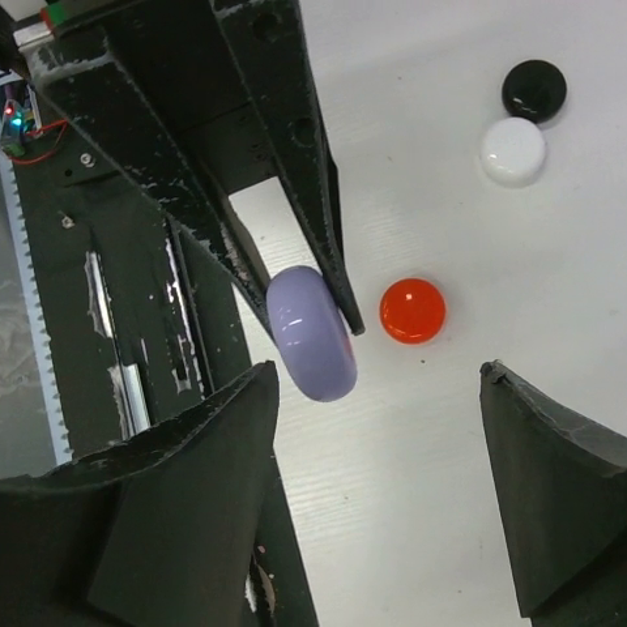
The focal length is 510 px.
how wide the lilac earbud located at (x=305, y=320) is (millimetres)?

23mm

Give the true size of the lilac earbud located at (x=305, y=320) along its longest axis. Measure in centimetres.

5cm

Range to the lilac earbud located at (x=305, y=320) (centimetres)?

17cm

